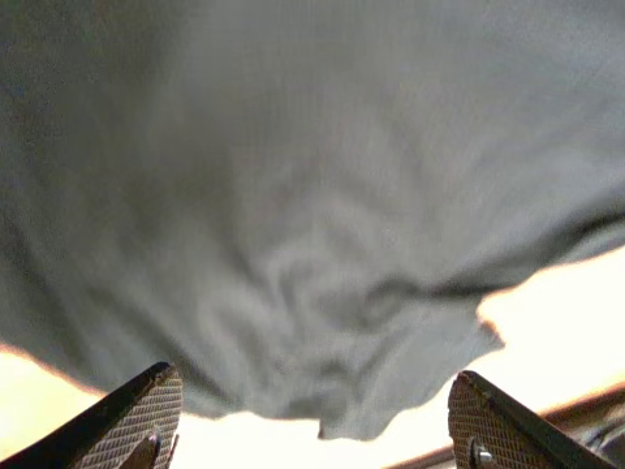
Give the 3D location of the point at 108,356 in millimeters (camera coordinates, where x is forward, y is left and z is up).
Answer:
(232, 112, -67)

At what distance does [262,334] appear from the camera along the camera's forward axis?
25.2 cm

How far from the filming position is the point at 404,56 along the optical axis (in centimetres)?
17.3

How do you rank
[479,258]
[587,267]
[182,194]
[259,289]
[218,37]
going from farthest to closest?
[587,267], [479,258], [259,289], [182,194], [218,37]

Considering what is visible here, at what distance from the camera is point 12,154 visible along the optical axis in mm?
158

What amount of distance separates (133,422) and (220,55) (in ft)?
0.424

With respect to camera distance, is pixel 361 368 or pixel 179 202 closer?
pixel 179 202

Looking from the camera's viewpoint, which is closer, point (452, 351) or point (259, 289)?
point (259, 289)

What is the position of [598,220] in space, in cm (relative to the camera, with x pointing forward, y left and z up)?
(26.8, -18.4, 0.9)

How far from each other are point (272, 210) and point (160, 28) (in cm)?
8.9

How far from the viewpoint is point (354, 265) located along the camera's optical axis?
0.778 feet

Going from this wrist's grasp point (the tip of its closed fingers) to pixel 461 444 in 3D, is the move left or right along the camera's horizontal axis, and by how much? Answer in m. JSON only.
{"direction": "right", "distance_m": 0.031}

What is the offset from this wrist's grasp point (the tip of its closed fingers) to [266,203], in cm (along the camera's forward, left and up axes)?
(10.4, 2.2, 4.8)

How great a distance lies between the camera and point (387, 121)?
0.620 ft

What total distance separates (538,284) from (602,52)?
0.514ft

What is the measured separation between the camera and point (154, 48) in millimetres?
149

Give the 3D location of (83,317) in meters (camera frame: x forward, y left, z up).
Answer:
(0.212, 0.114, -0.041)

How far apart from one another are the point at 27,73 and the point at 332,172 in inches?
4.80

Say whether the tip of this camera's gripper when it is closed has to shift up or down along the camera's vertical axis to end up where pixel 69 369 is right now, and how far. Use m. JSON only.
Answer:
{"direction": "down", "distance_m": 0.039}

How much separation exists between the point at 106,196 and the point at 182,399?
0.153m

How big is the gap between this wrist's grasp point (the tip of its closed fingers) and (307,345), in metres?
0.178

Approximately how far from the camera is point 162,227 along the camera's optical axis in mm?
193

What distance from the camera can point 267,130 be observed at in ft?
0.583

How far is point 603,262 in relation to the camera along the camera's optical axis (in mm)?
297

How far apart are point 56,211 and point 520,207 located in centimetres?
23.6

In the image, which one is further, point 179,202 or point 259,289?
point 259,289

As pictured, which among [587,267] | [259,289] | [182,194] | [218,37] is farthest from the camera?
[587,267]
